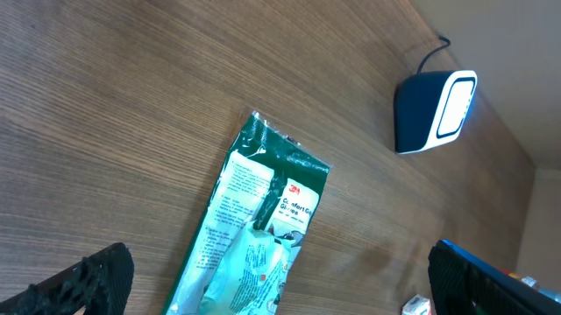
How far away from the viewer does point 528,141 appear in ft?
2.383

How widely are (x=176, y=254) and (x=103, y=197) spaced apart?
8.3 cm

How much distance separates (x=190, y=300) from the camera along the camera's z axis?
259 mm

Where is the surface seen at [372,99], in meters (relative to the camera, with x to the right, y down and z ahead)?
(0.130, -0.085, 0.407)

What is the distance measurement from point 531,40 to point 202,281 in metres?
0.597

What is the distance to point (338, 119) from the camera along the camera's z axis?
0.372m

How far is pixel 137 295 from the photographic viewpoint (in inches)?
9.81

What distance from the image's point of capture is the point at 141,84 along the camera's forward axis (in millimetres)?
240

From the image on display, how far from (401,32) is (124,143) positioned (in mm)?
417

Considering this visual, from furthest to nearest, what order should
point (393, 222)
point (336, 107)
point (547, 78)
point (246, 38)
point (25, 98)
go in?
point (547, 78), point (393, 222), point (336, 107), point (246, 38), point (25, 98)

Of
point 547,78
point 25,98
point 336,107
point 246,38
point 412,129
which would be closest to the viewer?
point 25,98

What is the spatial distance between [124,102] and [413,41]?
1.421 ft

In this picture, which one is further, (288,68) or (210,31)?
(288,68)

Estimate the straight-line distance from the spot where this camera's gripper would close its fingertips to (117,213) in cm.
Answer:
19.7

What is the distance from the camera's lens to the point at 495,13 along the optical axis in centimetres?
42.8

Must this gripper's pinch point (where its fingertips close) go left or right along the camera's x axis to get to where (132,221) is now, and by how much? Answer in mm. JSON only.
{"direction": "left", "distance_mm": 127}

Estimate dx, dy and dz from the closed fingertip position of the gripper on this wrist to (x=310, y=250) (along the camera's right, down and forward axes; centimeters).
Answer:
(3.9, 8.4, 26.6)

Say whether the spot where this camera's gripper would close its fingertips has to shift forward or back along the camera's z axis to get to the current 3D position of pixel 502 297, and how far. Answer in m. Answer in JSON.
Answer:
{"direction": "back", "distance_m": 0.031}

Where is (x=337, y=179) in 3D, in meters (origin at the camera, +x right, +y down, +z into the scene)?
(0.074, 0.028, 0.378)

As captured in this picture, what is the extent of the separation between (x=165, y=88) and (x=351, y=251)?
32.1cm

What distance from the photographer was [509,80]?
549mm

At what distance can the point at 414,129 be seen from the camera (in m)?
0.407

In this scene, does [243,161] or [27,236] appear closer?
[27,236]

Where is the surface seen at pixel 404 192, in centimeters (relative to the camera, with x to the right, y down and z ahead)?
(20.4, 5.7, 47.0)

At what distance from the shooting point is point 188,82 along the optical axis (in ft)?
0.860

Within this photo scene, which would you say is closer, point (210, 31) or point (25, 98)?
point (25, 98)

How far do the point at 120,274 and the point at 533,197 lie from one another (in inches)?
43.11
